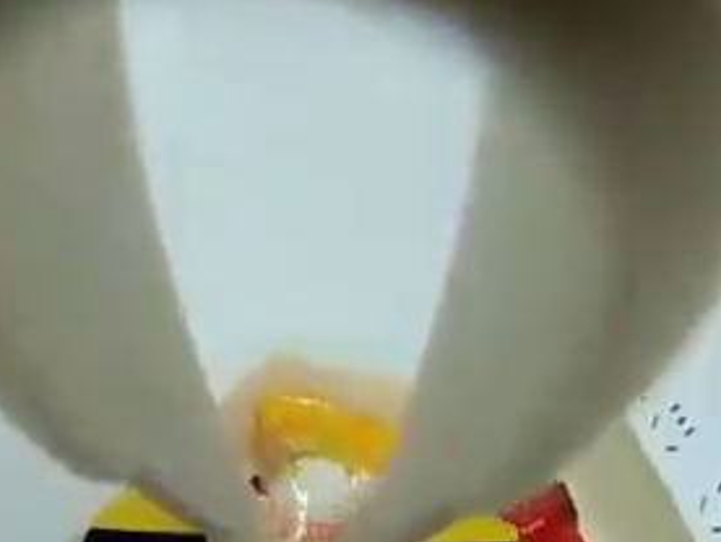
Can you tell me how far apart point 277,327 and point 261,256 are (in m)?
0.033

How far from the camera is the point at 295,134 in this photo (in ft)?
0.874

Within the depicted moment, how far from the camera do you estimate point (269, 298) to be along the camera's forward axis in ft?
0.666

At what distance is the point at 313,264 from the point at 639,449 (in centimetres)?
14.0

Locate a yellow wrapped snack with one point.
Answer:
(316, 439)

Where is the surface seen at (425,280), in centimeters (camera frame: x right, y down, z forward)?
(2.7, 0.4, 22.4)

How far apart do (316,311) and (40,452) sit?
4.37 inches

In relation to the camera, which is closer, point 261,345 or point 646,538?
point 646,538

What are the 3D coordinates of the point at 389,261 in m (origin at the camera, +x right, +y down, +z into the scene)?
(0.012, -0.004, 0.226)

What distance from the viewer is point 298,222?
0.230 meters

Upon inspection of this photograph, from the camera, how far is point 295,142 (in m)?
0.263

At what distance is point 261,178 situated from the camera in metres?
0.243

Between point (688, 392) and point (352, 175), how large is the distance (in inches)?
7.25

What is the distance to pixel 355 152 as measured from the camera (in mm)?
266

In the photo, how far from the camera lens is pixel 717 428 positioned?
0.196 metres

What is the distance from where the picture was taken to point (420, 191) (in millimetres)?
257
